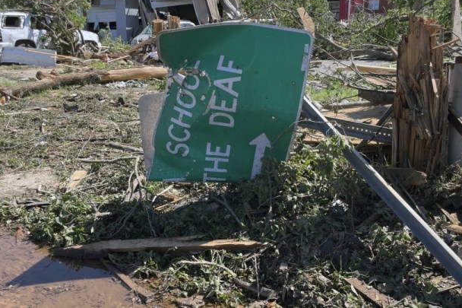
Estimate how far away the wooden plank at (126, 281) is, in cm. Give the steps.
Edges: (104, 260), (151, 301)
True size ≈ 42.5 cm
Apparent size = √((151 − 104)² + (301 − 260)²) = 62 px
Focal length ≈ 470 px
Distance from the camera = focal length × true size / apparent size = 470 × 42.5 / 62 = 322.2 cm
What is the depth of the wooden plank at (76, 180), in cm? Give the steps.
Edges: (85, 170), (66, 191)
True size ≈ 30.4 cm
Apparent size = √((85 − 66)² + (191 − 170)²) = 28 px
Distance from the camera = focal length × true size / apparent size = 470 × 30.4 / 28 = 510.3 cm
